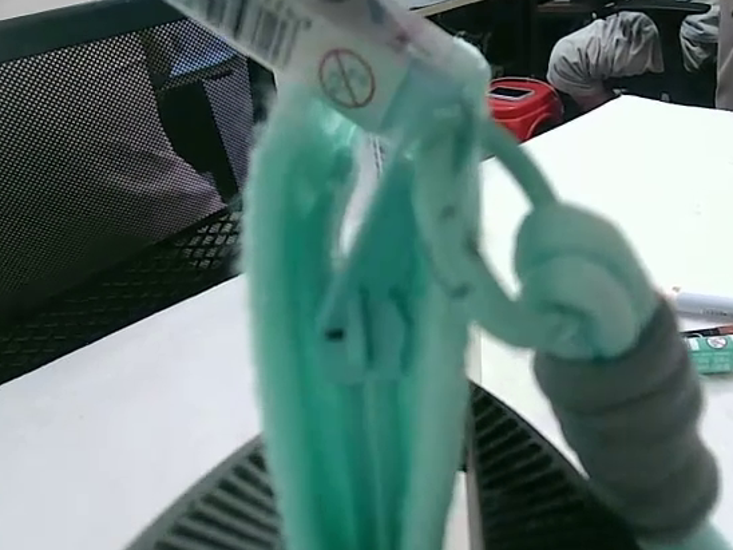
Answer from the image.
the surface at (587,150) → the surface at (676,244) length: 18.4 centimetres
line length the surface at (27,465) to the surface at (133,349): 10.3 centimetres
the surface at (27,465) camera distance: 36.6 centimetres
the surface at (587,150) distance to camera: 56.4 centimetres
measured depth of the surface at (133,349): 44.5 centimetres
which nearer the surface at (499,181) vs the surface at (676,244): The surface at (676,244)
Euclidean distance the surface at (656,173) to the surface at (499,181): 13.3 centimetres
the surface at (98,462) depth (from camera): 35.4 centimetres
